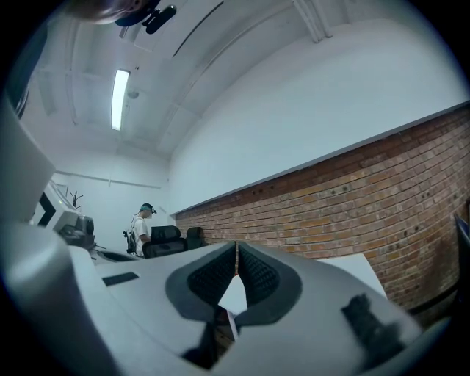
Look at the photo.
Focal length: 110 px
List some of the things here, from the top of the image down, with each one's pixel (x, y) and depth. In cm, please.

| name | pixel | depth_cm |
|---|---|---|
| black office chair | [194, 235] | 149.9 |
| black office chair | [164, 240] | 100.7 |

